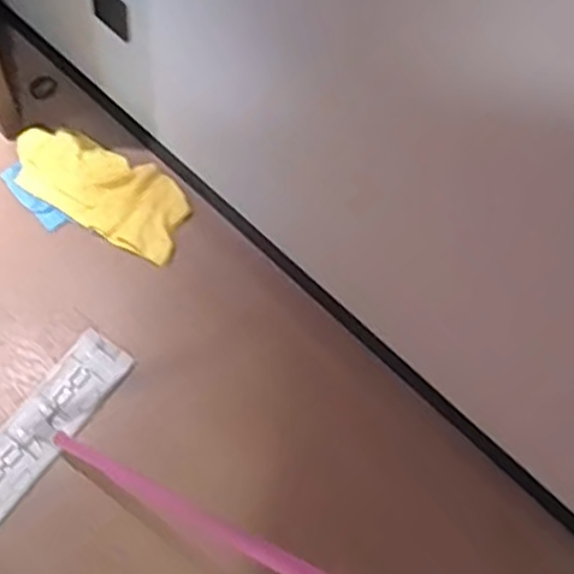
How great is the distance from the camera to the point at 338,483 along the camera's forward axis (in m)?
1.403

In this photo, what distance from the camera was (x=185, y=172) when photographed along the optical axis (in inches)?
59.96

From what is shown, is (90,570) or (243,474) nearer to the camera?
(90,570)

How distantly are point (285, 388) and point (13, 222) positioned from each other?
0.637 metres

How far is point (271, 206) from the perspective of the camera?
139.0 centimetres

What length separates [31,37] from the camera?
1.626 meters

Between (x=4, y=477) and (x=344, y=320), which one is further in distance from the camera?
(x=344, y=320)

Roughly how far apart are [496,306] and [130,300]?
0.711 metres

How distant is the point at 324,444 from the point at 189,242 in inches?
18.66

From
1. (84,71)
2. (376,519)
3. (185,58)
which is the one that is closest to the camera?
(185,58)

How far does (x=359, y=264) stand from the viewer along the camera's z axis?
4.313 ft

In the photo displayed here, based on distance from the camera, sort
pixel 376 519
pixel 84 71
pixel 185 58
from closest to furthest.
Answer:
pixel 185 58
pixel 376 519
pixel 84 71

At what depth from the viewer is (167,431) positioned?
142.2 cm

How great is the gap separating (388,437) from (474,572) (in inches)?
10.60

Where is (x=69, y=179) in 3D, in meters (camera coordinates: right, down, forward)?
(-0.438, -0.216, 1.486)

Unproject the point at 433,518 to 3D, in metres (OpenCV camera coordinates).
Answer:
(0.261, 0.413, 1.364)

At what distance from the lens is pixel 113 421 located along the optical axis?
1399mm

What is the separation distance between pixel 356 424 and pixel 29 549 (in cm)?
62.5

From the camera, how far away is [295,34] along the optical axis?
98.3 centimetres

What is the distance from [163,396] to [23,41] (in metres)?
0.870

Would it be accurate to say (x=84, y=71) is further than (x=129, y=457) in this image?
Yes

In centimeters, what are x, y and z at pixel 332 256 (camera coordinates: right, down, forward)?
(8.2, -5.4, 136.4)

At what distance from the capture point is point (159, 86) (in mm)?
1369
